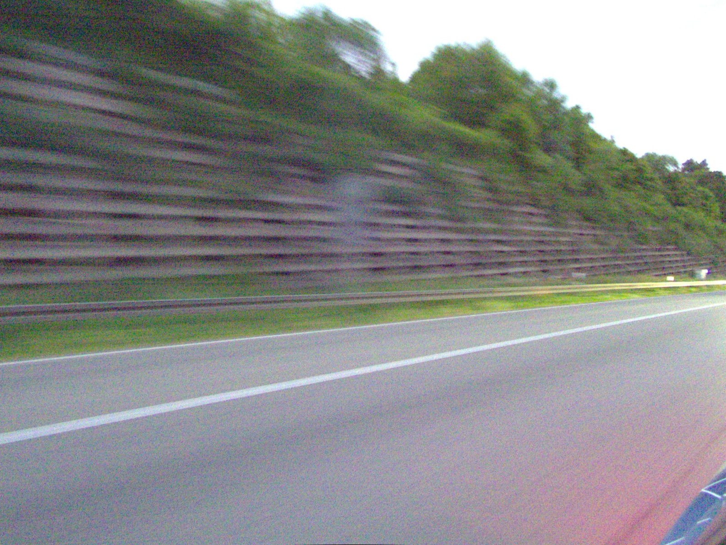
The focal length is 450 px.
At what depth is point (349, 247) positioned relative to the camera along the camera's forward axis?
698 inches

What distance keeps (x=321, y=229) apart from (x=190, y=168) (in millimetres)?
5117

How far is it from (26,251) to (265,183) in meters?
7.49

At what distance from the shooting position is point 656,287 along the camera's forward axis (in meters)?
30.0

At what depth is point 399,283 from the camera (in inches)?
690

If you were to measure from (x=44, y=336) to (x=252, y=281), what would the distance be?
23.0 feet

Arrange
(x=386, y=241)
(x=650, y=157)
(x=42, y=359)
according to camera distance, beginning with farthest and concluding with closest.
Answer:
(x=650, y=157), (x=386, y=241), (x=42, y=359)

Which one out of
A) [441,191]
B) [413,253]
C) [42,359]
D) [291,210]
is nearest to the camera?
[42,359]

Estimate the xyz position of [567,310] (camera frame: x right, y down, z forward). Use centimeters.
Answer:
(736, 130, 1641)

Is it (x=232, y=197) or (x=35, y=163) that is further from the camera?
(x=232, y=197)

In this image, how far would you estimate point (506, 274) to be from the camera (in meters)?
25.1

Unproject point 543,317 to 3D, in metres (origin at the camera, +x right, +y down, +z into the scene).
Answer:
(5.51, 1.31, 13.89)

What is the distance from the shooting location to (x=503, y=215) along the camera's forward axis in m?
26.0

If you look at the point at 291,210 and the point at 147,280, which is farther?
the point at 291,210

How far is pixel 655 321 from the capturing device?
515 inches

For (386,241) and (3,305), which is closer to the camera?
(3,305)

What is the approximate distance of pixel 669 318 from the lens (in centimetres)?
1394

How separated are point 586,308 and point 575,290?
5531 millimetres

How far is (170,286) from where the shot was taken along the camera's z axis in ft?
41.1

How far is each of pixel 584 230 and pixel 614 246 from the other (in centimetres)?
431

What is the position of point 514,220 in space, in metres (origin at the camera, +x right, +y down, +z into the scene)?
(8.84, -2.92, 26.45)

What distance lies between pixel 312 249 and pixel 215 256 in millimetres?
3623

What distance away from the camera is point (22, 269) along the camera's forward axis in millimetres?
10758
